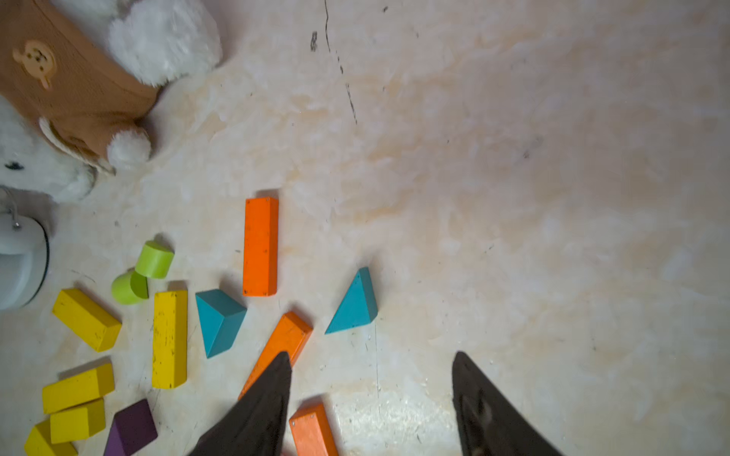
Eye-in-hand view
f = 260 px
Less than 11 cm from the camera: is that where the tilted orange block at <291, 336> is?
no
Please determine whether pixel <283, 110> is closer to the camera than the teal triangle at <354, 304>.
no
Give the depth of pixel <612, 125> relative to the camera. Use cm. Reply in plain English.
The depth of pixel <612, 125> is 20.4 cm.
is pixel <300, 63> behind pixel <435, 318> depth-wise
yes
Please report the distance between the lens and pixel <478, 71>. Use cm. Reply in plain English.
In camera coordinates, pixel <478, 71> has a depth of 23.4 cm.
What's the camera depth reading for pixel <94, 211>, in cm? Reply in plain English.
Pixel <94, 211> is at a depth of 32.7 cm.
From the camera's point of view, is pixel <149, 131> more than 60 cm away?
no
